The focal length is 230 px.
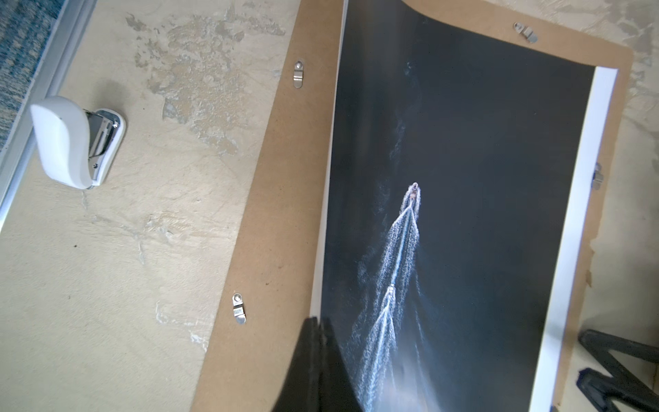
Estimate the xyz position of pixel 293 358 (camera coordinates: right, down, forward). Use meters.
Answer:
(-0.007, 0.047, 0.072)

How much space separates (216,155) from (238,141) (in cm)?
2.2

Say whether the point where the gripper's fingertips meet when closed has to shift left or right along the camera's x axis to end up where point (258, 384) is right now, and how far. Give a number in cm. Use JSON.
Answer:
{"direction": "left", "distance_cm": 4.8}

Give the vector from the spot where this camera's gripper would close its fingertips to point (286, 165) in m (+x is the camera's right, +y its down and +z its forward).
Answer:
(-0.026, -0.078, 0.105)

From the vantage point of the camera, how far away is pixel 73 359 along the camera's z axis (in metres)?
0.19

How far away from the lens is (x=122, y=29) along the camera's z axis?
0.20 metres

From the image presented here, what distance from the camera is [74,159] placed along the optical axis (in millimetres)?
166

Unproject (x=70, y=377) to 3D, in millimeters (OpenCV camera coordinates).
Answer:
(-202, 138, 189)

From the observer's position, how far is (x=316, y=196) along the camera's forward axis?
199 mm

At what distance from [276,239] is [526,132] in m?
0.24

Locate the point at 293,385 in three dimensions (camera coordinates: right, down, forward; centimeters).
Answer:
(-0.6, 4.6, 6.1)

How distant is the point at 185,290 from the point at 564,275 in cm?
32.8

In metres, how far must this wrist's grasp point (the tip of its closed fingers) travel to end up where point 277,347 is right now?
0.12

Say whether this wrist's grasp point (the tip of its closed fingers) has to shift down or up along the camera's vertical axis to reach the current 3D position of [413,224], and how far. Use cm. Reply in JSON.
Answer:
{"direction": "up", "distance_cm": 3.0}

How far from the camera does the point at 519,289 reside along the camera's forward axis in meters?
0.20

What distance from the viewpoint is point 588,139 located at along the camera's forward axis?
20.6 cm

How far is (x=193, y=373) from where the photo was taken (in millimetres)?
192

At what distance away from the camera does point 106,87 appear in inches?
7.83

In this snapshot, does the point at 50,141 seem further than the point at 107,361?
No

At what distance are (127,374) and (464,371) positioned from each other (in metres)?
0.28

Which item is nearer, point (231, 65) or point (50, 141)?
point (50, 141)

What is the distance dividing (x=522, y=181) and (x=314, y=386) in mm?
239

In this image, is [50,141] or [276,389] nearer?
[50,141]

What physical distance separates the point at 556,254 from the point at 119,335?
0.38 m

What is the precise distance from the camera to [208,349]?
19.3cm
